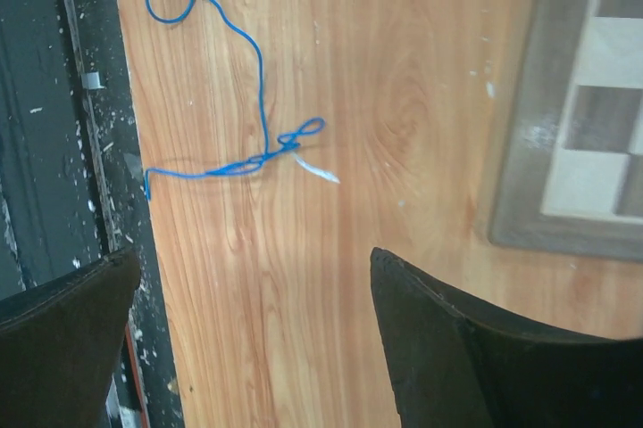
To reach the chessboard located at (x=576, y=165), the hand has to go right.
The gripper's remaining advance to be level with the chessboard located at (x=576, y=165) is fifty-nine millimetres.
